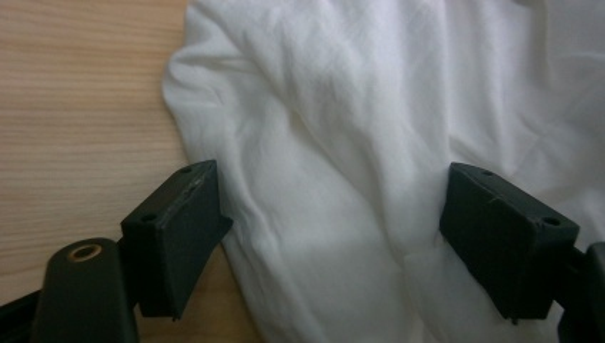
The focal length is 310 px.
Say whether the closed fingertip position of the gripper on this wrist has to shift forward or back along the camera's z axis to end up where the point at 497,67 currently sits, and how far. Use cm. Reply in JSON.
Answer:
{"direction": "forward", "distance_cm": 2.7}

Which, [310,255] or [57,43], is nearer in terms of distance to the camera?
[310,255]

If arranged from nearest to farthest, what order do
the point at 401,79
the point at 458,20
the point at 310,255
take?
the point at 310,255 → the point at 401,79 → the point at 458,20

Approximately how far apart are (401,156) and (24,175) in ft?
0.386

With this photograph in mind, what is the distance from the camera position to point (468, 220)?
0.291ft

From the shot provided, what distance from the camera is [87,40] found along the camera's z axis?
0.380 feet

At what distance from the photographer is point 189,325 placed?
0.089m

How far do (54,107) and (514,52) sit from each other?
0.666 ft

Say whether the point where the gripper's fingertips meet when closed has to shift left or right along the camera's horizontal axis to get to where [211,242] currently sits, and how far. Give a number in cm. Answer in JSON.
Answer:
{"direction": "left", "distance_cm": 3.5}

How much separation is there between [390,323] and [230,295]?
0.048m

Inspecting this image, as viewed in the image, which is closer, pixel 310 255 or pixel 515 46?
pixel 310 255

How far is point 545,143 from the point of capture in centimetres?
13.4

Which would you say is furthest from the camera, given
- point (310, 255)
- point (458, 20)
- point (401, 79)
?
point (458, 20)

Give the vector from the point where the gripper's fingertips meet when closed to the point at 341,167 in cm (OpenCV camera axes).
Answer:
(0.3, -0.9, -1.4)

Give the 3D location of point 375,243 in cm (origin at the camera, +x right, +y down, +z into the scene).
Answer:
(2.2, 2.2, 9.4)

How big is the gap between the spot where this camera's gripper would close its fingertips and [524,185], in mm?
80

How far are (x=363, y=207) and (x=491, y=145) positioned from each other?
0.066m

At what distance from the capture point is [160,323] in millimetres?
87

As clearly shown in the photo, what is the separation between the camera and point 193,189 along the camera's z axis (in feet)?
0.256

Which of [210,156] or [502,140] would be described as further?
[502,140]

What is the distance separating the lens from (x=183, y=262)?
0.073m

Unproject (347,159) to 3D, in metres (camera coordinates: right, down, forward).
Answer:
(0.014, -0.004, 0.099)

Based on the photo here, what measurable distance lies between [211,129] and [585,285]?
0.100m

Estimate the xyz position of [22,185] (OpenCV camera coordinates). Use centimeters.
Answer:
(-8.6, 0.4, 9.5)

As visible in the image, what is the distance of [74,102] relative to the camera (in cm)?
10.6

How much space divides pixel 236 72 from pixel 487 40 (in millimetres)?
118

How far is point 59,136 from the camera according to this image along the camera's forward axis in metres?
0.101
